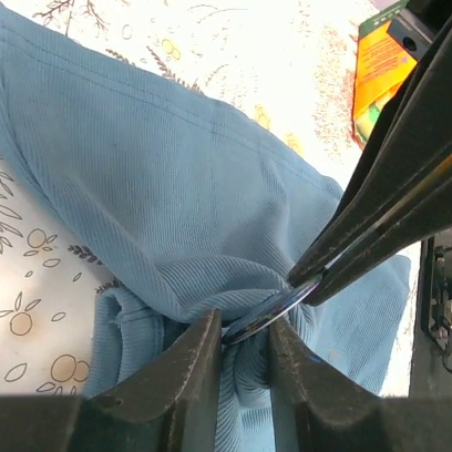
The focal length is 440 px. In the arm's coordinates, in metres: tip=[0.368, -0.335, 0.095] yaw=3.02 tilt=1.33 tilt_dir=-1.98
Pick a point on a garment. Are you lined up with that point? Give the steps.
Garment: pixel (196, 207)
Spot straight below the gripper: (150, 336)
Error right in the picture ≈ 0.034 m
Error up in the picture ≈ 0.077 m
Picture right, in the arm's axes = (cos(yaw), sin(yaw)) = (cos(3.02), sin(3.02)) = (-0.993, 0.121)
Picture up, in the arm's axes = (-sin(yaw), cos(yaw)) = (-0.121, -0.993)
Move = error right · picture right + error up · picture up = 0.034 · (-0.993, 0.121) + 0.077 · (-0.121, -0.993) = (-0.043, -0.072) m
New position = tip + move = (0.368, -0.335) + (-0.043, -0.072) = (0.325, -0.407) m
Length of the move = √((-0.043)² + (-0.072)²) = 0.084 m
Lined up (within 0.02 m)? 0.084 ≥ 0.02, so no
